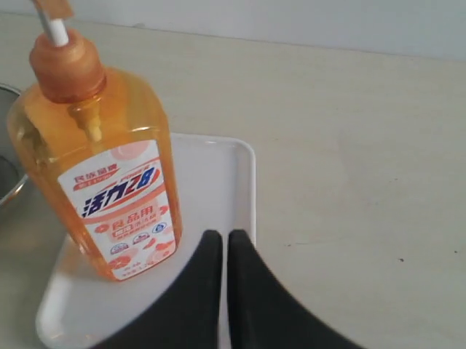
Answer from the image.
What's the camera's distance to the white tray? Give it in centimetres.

34.8 cm

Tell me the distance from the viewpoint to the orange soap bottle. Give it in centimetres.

21.2 cm

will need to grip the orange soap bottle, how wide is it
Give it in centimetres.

9.0 cm

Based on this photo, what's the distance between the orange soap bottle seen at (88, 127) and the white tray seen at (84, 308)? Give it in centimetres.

21.9 cm

